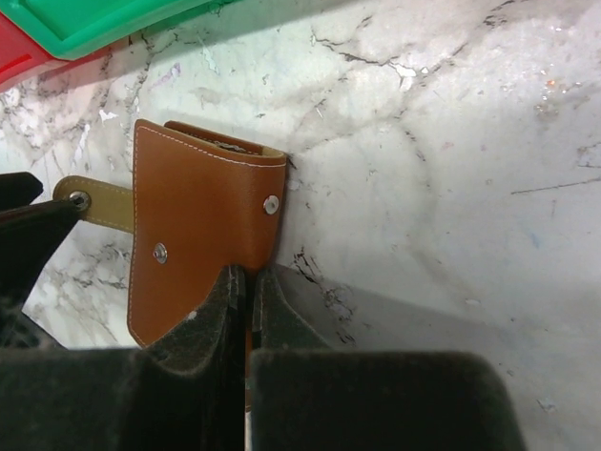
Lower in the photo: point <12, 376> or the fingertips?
point <12, 376>
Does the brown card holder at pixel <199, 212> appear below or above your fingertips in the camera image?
above
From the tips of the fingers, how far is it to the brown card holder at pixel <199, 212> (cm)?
about 3.1cm
